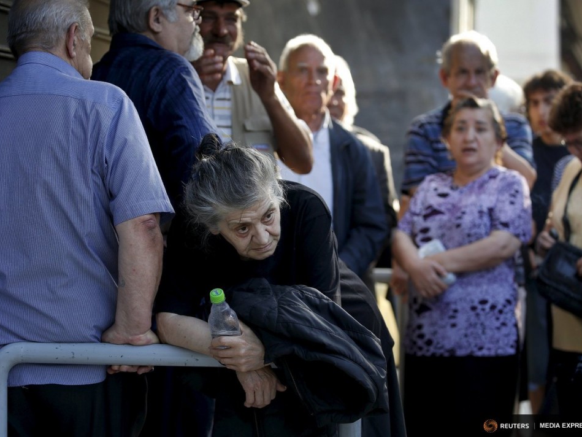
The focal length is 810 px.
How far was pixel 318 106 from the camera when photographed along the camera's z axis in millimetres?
4498

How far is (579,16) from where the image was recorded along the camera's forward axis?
59.2ft

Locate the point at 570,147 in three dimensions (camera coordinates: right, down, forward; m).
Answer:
(1.48, -0.37, 4.32)

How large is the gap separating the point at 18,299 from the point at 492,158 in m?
2.67

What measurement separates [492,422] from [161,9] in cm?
252

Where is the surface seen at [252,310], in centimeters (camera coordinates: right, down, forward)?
(-12, 28, 247)

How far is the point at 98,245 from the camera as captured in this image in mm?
2583

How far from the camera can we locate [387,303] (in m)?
7.24

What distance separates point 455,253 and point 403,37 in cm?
784

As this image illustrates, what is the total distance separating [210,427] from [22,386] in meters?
0.92

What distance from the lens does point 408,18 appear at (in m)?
11.4

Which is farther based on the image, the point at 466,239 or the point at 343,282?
the point at 466,239

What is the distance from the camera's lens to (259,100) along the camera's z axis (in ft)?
12.4

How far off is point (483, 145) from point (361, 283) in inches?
64.1

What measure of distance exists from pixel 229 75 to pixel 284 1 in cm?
788

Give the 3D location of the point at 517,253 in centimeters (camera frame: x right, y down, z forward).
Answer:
(120, 18, 434)

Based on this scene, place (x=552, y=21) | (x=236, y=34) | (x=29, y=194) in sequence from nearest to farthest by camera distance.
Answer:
(x=29, y=194) < (x=236, y=34) < (x=552, y=21)

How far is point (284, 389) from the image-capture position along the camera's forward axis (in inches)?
102

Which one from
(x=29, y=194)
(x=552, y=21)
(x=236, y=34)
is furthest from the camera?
(x=552, y=21)

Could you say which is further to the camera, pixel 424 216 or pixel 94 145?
pixel 424 216

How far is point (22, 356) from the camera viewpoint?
96.1 inches

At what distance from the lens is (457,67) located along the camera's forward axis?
4911 millimetres

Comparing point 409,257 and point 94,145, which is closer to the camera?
point 94,145
